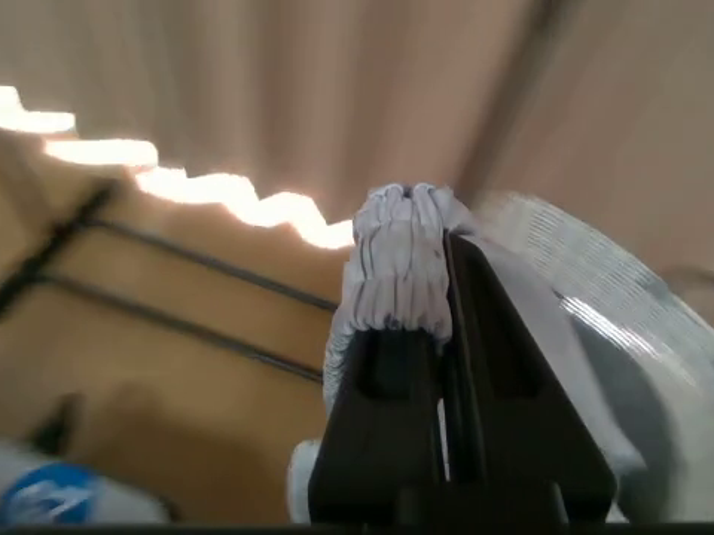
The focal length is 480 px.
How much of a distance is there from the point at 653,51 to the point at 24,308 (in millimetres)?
1156

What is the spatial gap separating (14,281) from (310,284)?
528 mm

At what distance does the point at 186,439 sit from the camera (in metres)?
0.827

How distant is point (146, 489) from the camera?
0.780 m

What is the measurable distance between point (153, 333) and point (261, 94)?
1.593ft

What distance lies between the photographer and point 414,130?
0.949m

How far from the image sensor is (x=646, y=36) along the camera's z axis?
73.5cm

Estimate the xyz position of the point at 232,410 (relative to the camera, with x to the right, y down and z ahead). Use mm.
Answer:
(-216, 251, 864)

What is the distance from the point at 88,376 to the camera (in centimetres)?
84.9

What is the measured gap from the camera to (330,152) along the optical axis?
103.5 centimetres

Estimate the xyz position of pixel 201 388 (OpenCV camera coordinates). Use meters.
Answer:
(-0.272, 0.213, 0.871)

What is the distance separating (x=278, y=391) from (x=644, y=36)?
861 millimetres

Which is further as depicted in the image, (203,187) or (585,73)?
(203,187)

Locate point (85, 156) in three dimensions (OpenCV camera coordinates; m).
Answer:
(-0.579, -0.237, 1.076)

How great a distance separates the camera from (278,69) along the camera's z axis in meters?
0.887

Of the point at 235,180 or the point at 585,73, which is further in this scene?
the point at 235,180

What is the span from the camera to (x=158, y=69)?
3.020 ft

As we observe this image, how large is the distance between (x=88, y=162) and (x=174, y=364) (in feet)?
1.660

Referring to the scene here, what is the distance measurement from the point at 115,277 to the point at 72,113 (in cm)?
37.3

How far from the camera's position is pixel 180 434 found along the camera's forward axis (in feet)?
2.721
